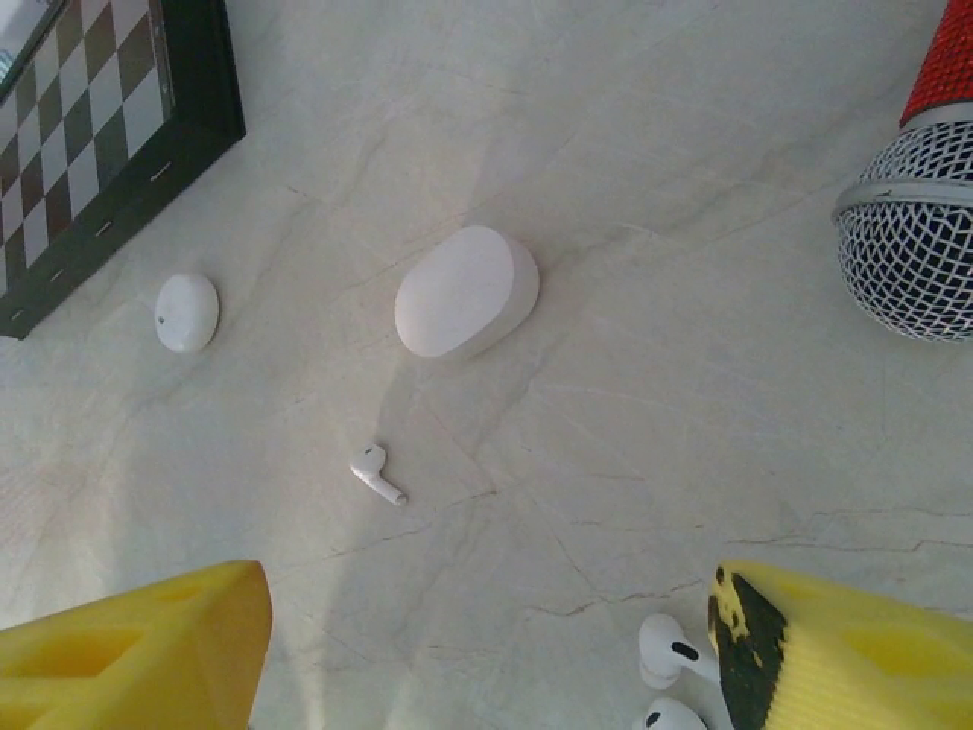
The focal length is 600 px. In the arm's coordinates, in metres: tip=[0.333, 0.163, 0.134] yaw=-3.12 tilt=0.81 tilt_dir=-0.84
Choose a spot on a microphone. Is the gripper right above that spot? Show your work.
Microphone: pixel (928, 228)
Going straight down, the gripper lands at: (700, 512)
Error right in the image ≈ 0.064 m
Error up in the image ≈ 0.067 m
Image right, in the arm's axes = (cos(yaw), sin(yaw)) = (cos(-3.12), sin(-3.12)) = (-1.000, -0.022)
Image up, in the arm's axes = (-sin(yaw), cos(yaw)) = (0.022, -1.000)
Move = error right × image right + error up × image up = 0.064 × (-1.000, -0.022) + 0.067 × (0.022, -1.000) = (-0.063, -0.068) m
Target = tip + move = (0.333, 0.163) + (-0.063, -0.068) = (0.270, 0.095) m
Length of the move = √((-0.063)² + (-0.068)²) = 0.093 m
Lined up (within 0.02 m)? 0.093 ≥ 0.02, so no
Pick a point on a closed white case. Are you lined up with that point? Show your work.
Closed white case: pixel (465, 291)
Going straight down, the gripper lands at: (700, 512)
Error right in the image ≈ -0.071 m
Error up in the image ≈ 0.079 m
Image right, in the arm's axes = (cos(yaw), sin(yaw)) = (cos(-3.12), sin(-3.12)) = (-1.000, -0.022)
Image up, in the arm's axes = (-sin(yaw), cos(yaw)) = (0.022, -1.000)
Move = error right × image right + error up × image up = -0.071 × (-1.000, -0.022) + 0.079 × (0.022, -1.000) = (0.073, -0.077) m
Target = tip + move = (0.333, 0.163) + (0.073, -0.077) = (0.406, 0.086) m
Length of the move = √(0.073² + (-0.077)²) = 0.106 m
Lined up (within 0.02 m)? 0.106 ≥ 0.02, so no
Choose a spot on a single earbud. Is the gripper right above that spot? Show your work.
Single earbud: pixel (373, 470)
Going straight down, the gripper lands at: (700, 512)
Error right in the image ≈ -0.139 m
Error up in the image ≈ 0.011 m
Image right, in the arm's axes = (cos(yaw), sin(yaw)) = (cos(-3.12), sin(-3.12)) = (-1.000, -0.022)
Image up, in the arm's axes = (-sin(yaw), cos(yaw)) = (0.022, -1.000)
Move = error right × image right + error up × image up = -0.139 × (-1.000, -0.022) + 0.011 × (0.022, -1.000) = (0.139, -0.008) m
Target = tip + move = (0.333, 0.163) + (0.139, -0.008) = (0.472, 0.155) m
Length of the move = √(0.139² + (-0.008)²) = 0.139 m
Lined up (within 0.02 m)? 0.139 ≥ 0.02, so no
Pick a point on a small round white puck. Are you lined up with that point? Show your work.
Small round white puck: pixel (187, 312)
Going straight down, the gripper lands at: (700, 512)
Error right in the image ≈ -0.278 m
Error up in the image ≈ 0.099 m
Image right, in the arm's axes = (cos(yaw), sin(yaw)) = (cos(-3.12), sin(-3.12)) = (-1.000, -0.022)
Image up, in the arm's axes = (-sin(yaw), cos(yaw)) = (0.022, -1.000)
Move = error right × image right + error up × image up = -0.278 × (-1.000, -0.022) + 0.099 × (0.022, -1.000) = (0.280, -0.093) m
Target = tip + move = (0.333, 0.163) + (0.280, -0.093) = (0.613, 0.070) m
Length of the move = √(0.280² + (-0.093)²) = 0.295 m
Lined up (within 0.02 m)? 0.295 ≥ 0.02, so no
